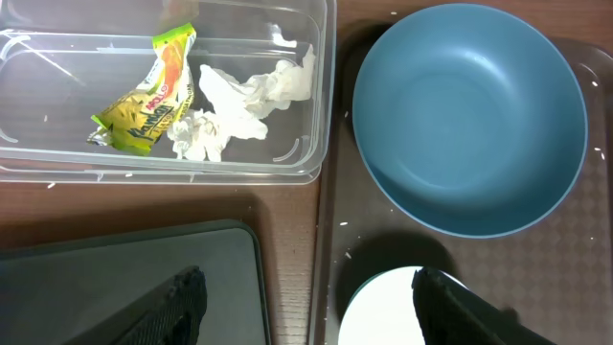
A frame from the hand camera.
Operator: move needed by the fingertips to reach the yellow-green wrapper, gripper frame
Use cm. No need to be exact. Answer in JSON. Count left and down and forward as positive.
Robot: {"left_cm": 14, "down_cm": -2, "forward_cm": 20}
Operator: move needed by the fingertips to reach the white bowl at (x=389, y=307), gripper frame
Use cm. No need to be exact. Answer in JSON. Count left and down and forward as positive.
Robot: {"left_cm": -7, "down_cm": 16, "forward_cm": 12}
Operator: move needed by the fingertips to reach the black tray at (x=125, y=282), gripper frame
Use cm. No need to be exact. Answer in JSON. Positive means left and down and forward.
Robot: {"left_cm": 16, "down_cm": 14, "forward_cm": 13}
